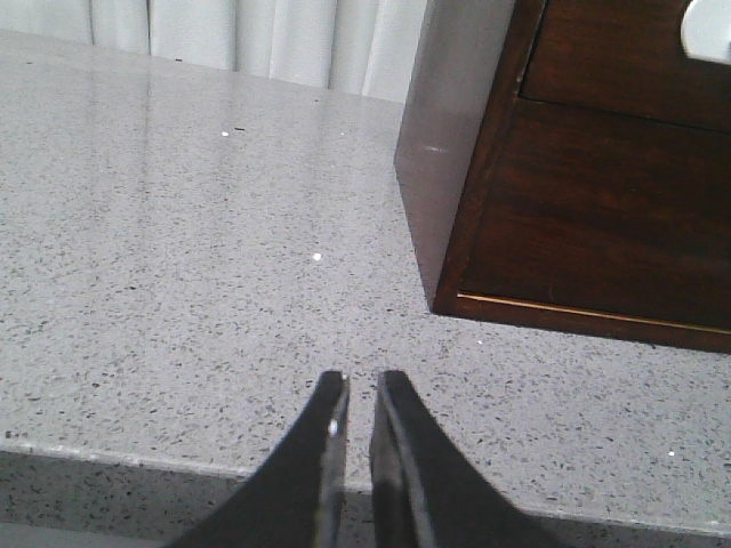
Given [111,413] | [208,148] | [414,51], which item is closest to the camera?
[111,413]

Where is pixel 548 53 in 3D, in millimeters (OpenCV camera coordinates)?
(77, -84, 240)

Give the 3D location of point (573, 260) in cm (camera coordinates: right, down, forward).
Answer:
(10.5, 0.5, 28.6)

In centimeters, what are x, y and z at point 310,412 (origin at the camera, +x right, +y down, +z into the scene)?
(-0.9, 2.6, 9.2)

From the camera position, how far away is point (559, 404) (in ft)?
0.832

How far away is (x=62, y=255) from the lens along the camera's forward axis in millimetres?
295

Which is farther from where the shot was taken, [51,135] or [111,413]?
[51,135]

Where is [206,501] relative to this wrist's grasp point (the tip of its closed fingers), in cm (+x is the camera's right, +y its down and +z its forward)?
(-5.5, 5.4, 8.1)

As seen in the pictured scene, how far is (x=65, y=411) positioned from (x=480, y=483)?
0.183 meters

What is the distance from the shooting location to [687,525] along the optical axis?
206 mm

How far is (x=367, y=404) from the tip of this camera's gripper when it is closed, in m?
0.123

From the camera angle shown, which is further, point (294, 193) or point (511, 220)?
point (294, 193)

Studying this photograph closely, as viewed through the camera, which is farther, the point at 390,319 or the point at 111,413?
the point at 390,319

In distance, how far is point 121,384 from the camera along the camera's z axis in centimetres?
22.2

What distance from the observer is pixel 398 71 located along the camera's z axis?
0.778 meters

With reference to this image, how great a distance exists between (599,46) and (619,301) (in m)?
0.132

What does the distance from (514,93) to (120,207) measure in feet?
0.809

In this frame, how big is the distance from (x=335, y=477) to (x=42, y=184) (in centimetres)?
36.1

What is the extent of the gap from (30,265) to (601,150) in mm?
281

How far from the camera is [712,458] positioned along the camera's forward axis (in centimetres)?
23.9

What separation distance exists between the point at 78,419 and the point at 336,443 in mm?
159

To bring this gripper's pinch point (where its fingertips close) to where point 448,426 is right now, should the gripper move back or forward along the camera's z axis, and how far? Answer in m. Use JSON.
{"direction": "forward", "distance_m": 0.115}

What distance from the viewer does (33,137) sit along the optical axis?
0.434m

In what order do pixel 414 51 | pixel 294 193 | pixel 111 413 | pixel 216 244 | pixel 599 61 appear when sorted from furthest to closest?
pixel 414 51, pixel 294 193, pixel 216 244, pixel 599 61, pixel 111 413

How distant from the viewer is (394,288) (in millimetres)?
323

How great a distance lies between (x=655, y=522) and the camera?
205 mm

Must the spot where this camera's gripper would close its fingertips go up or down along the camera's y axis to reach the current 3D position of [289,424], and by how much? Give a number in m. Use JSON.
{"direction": "down", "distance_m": 0.034}
